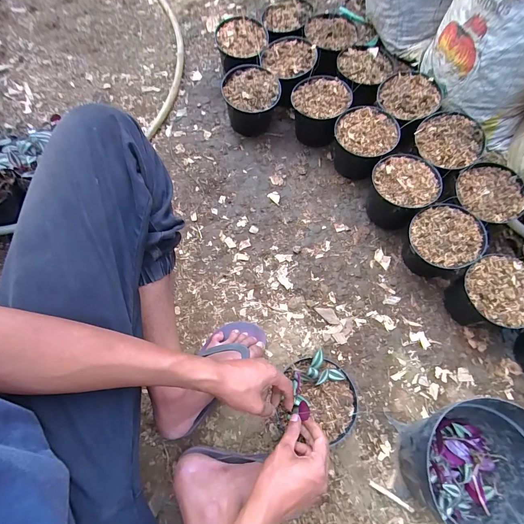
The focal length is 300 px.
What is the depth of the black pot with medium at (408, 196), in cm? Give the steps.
Edge pixels: (397, 153), (396, 229)
True size: about 18.2 cm
Apparent size = sqrt((397 - 396)^2 + (229 - 153)^2) = 76 px
Distance = focal length * true size / apparent size = 300 * 18.2 / 76 = 71.8 cm
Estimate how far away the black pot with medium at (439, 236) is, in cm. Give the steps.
Edge pixels: (403, 244), (487, 244)
True size: about 19.0 cm
Apparent size = 487 - 403 = 84 px
Distance = focal length * true size / apparent size = 300 * 19.0 / 84 = 67.9 cm
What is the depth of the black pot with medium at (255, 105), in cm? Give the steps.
Edge pixels: (251, 64), (251, 137)
True size: about 19.9 cm
Apparent size = 137 - 64 = 73 px
Distance = focal length * true size / apparent size = 300 * 19.9 / 73 = 81.8 cm
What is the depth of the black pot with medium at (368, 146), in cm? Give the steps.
Edge pixels: (365, 106), (365, 178)
True size: about 18.5 cm
Apparent size = 178 - 106 = 72 px
Distance = focal length * true size / apparent size = 300 * 18.5 / 72 = 77.1 cm
